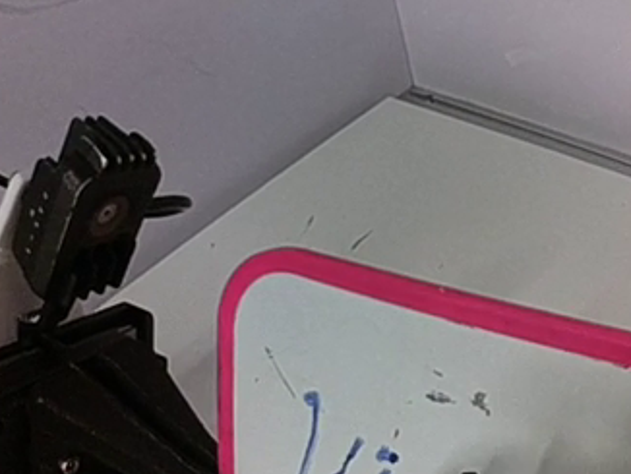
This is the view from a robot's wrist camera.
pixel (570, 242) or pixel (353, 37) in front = pixel (570, 242)
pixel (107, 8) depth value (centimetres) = 54.4
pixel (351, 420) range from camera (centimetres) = 16.2
